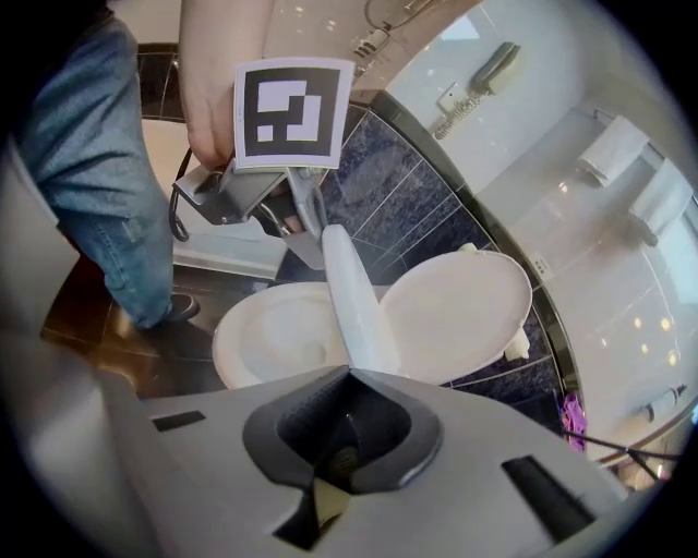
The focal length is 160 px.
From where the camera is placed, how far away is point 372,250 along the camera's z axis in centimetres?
79.4

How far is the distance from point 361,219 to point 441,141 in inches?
15.24

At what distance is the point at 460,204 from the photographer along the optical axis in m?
0.613

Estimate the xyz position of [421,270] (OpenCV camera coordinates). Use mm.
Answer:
(232, -43, 509)

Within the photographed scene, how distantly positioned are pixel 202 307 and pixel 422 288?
88.6 centimetres

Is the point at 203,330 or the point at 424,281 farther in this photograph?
the point at 203,330

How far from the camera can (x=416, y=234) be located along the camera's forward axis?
29.69 inches

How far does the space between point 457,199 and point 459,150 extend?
0.753ft

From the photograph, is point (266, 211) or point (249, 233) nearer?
point (266, 211)

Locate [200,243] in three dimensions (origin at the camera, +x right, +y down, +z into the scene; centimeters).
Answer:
(-63.5, -17.2, 54.6)

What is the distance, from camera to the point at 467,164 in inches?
17.42

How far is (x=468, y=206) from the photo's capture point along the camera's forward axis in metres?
0.593

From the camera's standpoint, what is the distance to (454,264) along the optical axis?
44.4cm

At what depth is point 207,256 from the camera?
2.000 ft

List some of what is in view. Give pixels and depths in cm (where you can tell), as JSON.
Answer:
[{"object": "lid", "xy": [458, 317], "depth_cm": 40.9}, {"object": "bowl", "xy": [274, 341]}, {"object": "toilet seat", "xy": [351, 306]}]

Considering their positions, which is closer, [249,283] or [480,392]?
[480,392]

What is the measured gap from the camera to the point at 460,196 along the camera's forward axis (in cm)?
57.4

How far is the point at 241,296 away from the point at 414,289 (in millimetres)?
764
